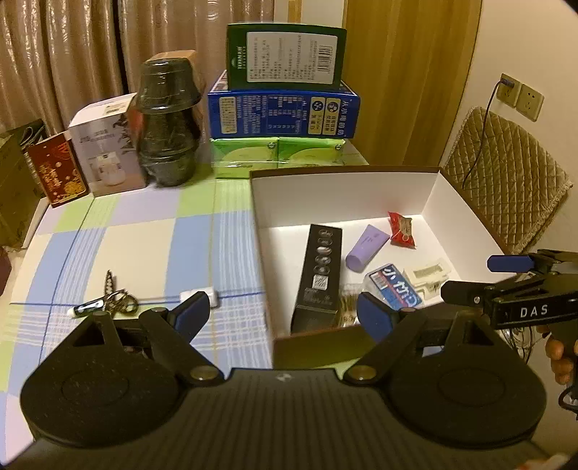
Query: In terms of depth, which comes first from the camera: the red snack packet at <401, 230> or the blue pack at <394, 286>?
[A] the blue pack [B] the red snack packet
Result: A
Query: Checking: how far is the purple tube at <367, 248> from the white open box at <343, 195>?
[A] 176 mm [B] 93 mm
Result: B
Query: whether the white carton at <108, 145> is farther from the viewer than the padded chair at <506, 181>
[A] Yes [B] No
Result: B
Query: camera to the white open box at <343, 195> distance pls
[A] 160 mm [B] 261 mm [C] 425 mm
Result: C
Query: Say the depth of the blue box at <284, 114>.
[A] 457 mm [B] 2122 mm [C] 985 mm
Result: A
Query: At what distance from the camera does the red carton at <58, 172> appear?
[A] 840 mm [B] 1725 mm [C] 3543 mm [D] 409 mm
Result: D
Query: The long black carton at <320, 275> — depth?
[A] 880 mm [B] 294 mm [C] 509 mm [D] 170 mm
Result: B
